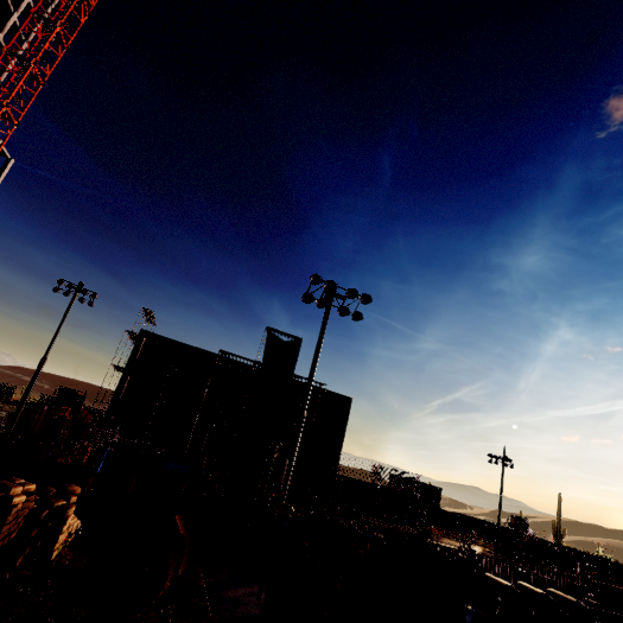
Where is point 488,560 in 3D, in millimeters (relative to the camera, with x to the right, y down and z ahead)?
(17588, 25195, 38606)

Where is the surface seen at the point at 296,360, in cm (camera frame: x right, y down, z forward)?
(-186, 527, 4026)

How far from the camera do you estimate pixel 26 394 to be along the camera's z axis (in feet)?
75.9

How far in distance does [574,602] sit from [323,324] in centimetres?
1547

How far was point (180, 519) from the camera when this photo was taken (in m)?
8.82

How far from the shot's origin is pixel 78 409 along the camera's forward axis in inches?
1305

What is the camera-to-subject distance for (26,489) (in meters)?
10.5

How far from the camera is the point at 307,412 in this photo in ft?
135

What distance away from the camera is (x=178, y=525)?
8501 mm

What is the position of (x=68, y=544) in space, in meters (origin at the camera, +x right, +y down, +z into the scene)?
(-7.32, 6.97, 10.76)

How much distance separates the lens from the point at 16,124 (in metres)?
33.0

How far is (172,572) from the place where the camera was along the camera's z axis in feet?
27.6

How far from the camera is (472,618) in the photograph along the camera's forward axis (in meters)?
14.3
